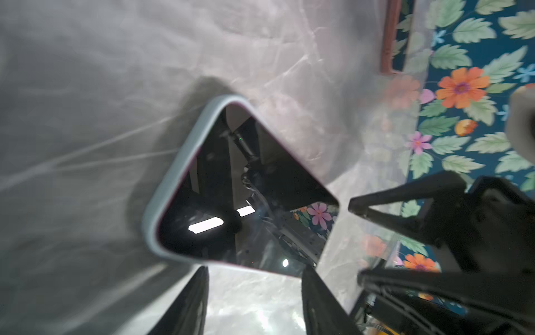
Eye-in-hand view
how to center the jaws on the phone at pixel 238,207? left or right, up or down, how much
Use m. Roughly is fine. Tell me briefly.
Move the gripper 0.01 meters left and 0.02 meters up.
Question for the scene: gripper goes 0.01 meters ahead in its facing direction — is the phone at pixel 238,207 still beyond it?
yes
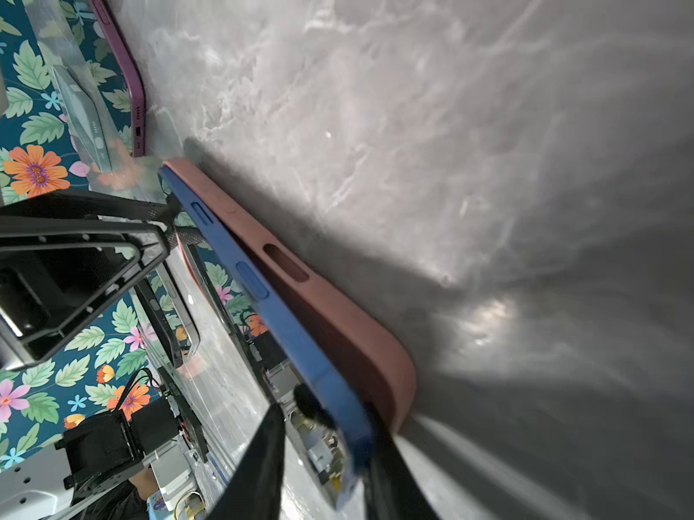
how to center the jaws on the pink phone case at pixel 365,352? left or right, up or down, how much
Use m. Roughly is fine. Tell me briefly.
Move the gripper 0.01 meters right and 0.03 meters up.
